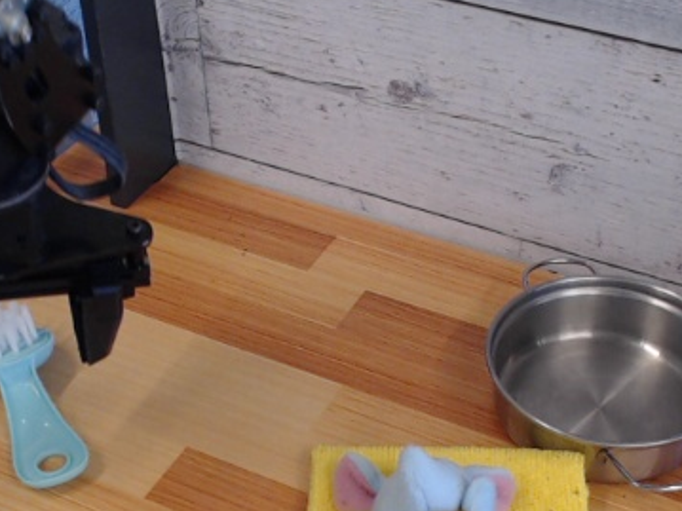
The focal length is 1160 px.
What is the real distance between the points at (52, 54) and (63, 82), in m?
0.015
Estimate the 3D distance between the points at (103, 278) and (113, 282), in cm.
0.4
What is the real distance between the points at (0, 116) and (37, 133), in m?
0.011
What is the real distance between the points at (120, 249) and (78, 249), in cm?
1.4
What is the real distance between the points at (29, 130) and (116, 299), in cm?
9.6
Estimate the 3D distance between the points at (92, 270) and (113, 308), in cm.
1.6
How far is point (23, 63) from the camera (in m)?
0.303
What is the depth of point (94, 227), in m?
0.400
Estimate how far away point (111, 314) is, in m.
0.418
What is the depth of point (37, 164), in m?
0.353
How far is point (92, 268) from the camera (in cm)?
40.6
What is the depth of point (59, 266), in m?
0.411
